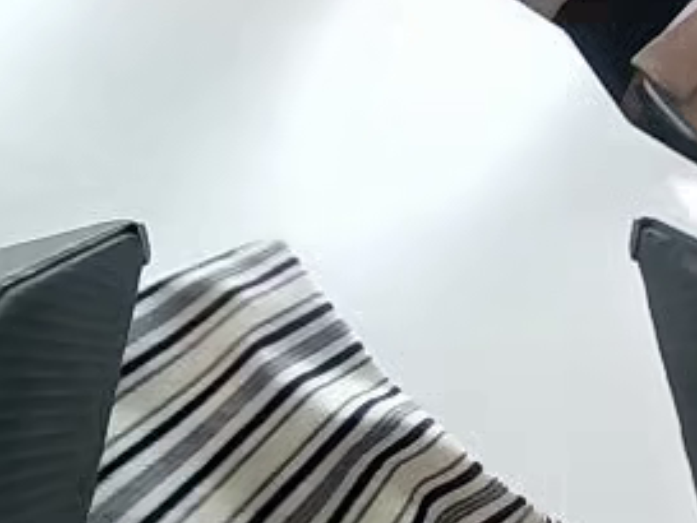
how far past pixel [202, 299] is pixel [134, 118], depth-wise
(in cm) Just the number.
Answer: 5.3
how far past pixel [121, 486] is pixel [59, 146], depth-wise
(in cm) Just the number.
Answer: 7.9
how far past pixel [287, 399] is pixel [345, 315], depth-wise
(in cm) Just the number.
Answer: 5.2
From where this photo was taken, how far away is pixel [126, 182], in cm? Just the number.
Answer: 29.6
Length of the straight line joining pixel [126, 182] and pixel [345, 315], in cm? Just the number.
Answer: 9.9
